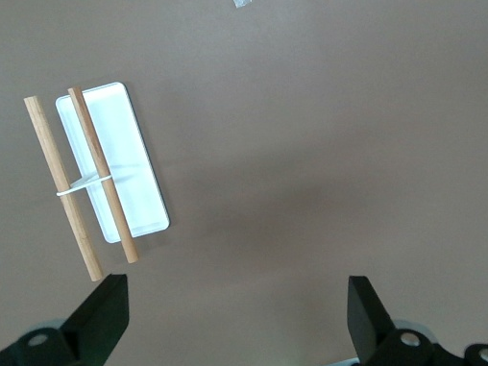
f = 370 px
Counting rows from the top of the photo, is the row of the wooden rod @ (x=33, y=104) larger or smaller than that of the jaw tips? smaller
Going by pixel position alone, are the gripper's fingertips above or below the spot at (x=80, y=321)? above
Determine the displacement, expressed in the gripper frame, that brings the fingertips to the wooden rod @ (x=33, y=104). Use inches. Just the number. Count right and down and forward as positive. (-10.2, -3.2, 10.8)
